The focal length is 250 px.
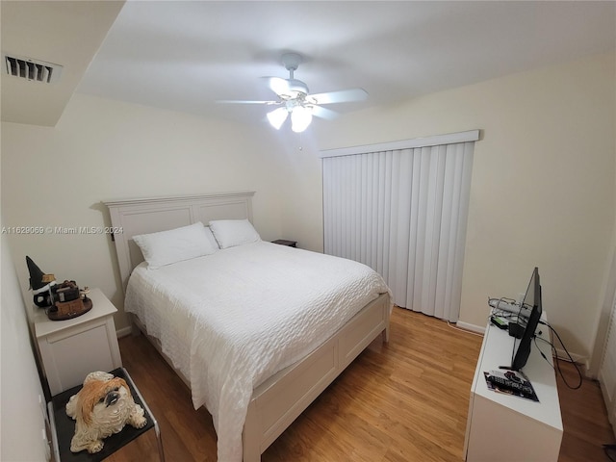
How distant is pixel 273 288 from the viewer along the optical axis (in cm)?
180

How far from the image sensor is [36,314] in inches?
67.8

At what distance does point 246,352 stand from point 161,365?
4.45ft

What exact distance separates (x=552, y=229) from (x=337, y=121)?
7.52ft

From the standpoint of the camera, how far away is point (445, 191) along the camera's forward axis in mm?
2443

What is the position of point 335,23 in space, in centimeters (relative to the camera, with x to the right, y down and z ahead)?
(14, -109, 132)

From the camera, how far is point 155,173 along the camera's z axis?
2.62 m

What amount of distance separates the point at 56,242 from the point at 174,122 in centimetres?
154

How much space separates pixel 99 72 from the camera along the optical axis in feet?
5.85

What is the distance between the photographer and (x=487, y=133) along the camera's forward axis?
2.14m

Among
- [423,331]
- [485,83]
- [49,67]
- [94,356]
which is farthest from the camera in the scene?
[423,331]

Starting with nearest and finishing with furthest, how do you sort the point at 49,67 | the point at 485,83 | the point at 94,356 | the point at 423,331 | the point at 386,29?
the point at 49,67 < the point at 386,29 < the point at 94,356 < the point at 485,83 < the point at 423,331

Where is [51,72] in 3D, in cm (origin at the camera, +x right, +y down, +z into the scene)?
(-113, -70, 111)

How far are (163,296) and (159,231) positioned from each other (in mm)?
1084

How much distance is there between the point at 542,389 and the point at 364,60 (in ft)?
7.02

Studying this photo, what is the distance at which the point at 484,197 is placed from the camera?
223 cm

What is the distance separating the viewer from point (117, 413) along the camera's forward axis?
1137mm

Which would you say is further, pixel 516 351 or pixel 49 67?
pixel 516 351

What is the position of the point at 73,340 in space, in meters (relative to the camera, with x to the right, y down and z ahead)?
(-1.51, 0.71, 1.63)

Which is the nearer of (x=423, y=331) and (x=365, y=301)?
(x=365, y=301)

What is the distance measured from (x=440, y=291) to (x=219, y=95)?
288cm

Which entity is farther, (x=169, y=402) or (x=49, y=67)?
(x=169, y=402)

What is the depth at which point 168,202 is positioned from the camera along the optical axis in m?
2.68
